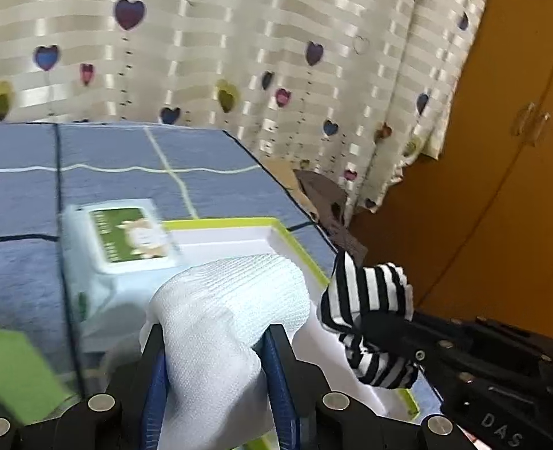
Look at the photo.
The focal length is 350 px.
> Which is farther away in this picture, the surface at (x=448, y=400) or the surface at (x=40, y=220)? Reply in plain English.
I'd go with the surface at (x=40, y=220).
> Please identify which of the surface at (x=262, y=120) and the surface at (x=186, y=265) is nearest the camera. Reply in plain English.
Should be the surface at (x=186, y=265).
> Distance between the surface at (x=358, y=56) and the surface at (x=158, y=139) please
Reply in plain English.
roughly 586 mm
